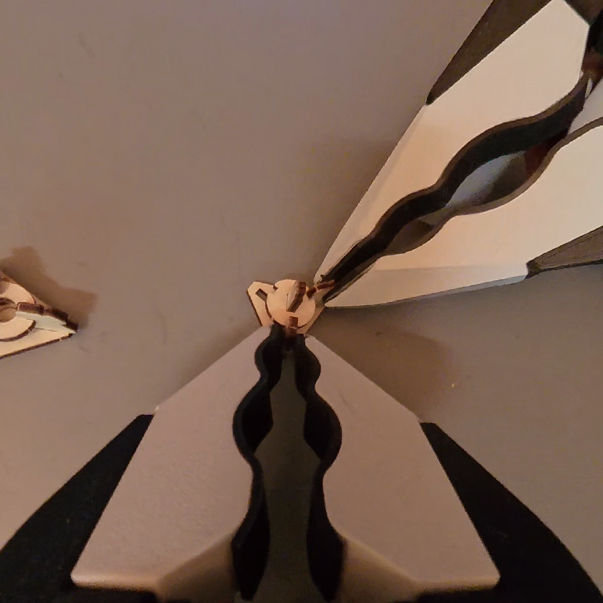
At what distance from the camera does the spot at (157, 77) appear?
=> 19.0cm.
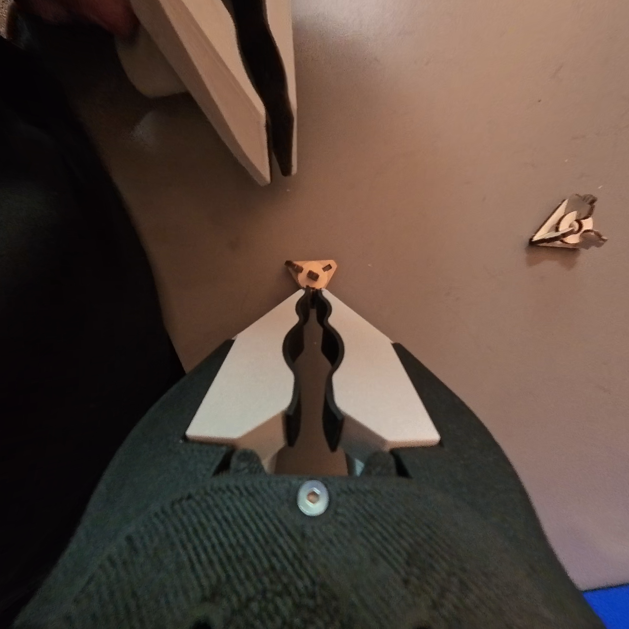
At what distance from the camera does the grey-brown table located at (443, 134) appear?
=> 14.8cm.
